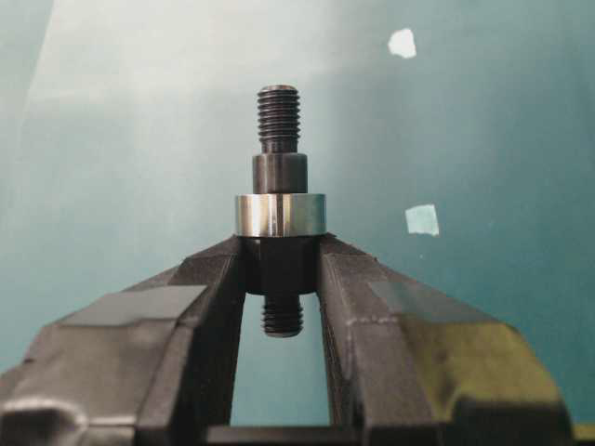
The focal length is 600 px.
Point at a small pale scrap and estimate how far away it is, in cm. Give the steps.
Position in the image: (422, 220)
Endpoints: (407, 224), (437, 219)
Span in pixels = √((437 - 407)² + (224 - 219)²) = 30 px
Real span ≈ 1.2 cm
Distance = focal length · real span / span in pixels = 600 · 1.2 / 30 = 24.0 cm
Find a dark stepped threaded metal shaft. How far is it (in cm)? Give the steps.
Position in the image: (277, 99)
Endpoints: (278, 85), (278, 151)
Span in pixels = 151 - 85 = 66 px
Real span ≈ 1.7 cm
Distance = focal length · real span / span in pixels = 600 · 1.7 / 66 = 15.5 cm
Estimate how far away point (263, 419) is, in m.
0.21
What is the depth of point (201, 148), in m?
0.27
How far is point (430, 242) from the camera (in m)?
0.23
